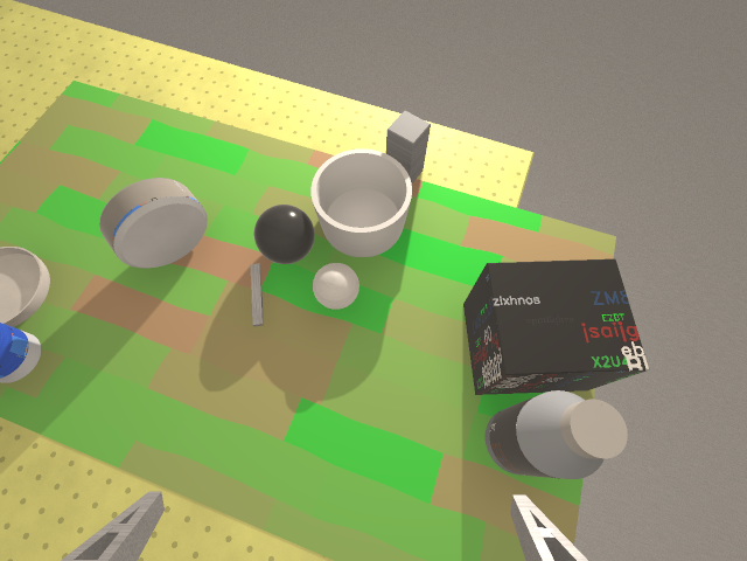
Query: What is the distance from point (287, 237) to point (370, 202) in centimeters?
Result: ~11.1 cm
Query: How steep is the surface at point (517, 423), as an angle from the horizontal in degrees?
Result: ~90 degrees
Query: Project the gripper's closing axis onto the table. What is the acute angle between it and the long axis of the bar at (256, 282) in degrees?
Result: ~81 degrees
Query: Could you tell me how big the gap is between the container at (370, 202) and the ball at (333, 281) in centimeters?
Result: ~2.0 cm
